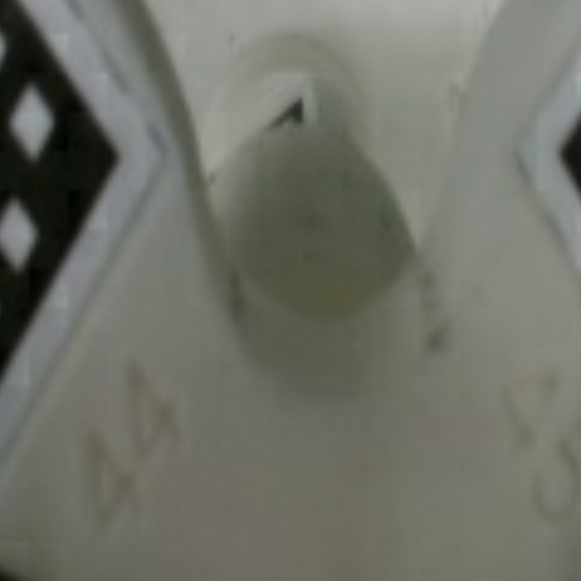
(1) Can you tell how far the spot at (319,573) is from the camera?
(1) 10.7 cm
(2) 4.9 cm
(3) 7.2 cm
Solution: 3
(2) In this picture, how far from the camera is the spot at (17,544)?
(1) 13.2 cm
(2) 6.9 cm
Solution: 2
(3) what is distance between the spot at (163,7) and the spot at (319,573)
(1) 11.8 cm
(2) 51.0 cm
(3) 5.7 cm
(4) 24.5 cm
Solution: 1
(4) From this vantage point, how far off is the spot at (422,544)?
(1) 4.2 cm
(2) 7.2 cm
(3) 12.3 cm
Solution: 2
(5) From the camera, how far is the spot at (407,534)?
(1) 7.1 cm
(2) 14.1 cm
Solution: 1
